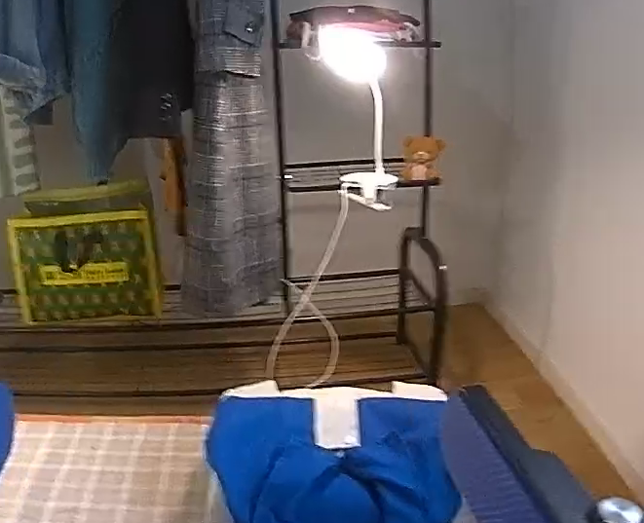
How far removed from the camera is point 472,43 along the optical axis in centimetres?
174.7

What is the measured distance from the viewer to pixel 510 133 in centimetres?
182.7

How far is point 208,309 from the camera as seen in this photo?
47.90 inches

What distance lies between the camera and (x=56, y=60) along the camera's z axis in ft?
3.226

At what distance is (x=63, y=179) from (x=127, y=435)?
80.9cm

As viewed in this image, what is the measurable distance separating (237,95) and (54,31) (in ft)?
1.240

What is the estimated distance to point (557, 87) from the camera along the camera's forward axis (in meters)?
1.510

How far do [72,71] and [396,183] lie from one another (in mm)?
705

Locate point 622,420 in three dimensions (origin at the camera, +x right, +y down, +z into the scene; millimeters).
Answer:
(719, 381, 1270)

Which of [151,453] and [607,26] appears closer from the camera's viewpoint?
[151,453]

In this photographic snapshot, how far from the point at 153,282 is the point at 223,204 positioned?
30.8cm

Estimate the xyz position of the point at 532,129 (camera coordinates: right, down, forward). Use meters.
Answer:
(0.631, -0.375, 1.680)

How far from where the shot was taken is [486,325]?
1897 millimetres

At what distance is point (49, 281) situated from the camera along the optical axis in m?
1.297

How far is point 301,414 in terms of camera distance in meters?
0.759

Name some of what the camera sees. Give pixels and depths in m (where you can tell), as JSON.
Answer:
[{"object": "yellow bag", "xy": [85, 266], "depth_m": 1.306}, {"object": "lit clip lamp", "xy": [354, 52], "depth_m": 1.174}, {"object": "black rack", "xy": [278, 85]}, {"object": "folded garment", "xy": [338, 498], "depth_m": 0.645}, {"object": "small teddy bear", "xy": [423, 158], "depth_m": 1.373}]

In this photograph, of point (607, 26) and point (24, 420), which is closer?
point (24, 420)

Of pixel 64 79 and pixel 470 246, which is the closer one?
pixel 64 79
